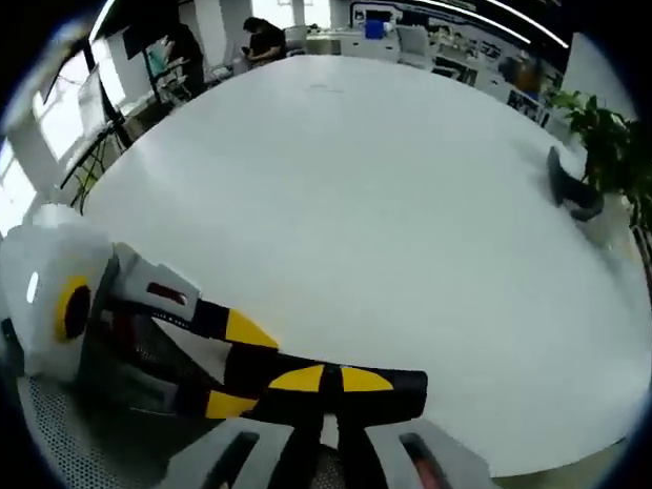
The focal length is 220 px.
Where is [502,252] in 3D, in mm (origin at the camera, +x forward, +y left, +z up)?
(196, -202, -6)

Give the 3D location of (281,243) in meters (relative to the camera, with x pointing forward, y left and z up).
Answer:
(0.212, 0.043, 0.001)

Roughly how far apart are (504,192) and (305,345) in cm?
33.9

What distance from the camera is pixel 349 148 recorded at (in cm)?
29.3

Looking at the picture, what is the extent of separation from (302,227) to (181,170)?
25.9 centimetres

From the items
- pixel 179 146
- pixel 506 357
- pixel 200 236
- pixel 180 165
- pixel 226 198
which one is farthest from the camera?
pixel 179 146

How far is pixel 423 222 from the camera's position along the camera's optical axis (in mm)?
220

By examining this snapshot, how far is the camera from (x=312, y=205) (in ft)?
0.775

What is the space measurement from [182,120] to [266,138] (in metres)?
0.379

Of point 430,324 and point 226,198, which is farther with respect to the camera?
point 226,198

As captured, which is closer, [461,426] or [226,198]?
[461,426]

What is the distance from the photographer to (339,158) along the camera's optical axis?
28.0cm

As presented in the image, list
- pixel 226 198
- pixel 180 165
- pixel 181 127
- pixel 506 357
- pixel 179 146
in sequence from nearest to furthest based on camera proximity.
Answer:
pixel 506 357 → pixel 226 198 → pixel 180 165 → pixel 179 146 → pixel 181 127

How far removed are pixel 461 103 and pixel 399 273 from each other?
594mm

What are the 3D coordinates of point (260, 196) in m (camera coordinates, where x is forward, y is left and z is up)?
(0.249, 0.077, 0.058)

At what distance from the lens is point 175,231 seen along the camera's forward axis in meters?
0.229

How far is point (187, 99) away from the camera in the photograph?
1.526 metres

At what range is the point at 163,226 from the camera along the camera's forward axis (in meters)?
0.237

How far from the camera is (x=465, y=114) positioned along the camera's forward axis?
15.83 inches

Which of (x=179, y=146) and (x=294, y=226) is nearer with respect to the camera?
(x=294, y=226)

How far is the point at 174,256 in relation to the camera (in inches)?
8.29

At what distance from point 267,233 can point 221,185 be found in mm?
117

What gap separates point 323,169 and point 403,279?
6.50 inches
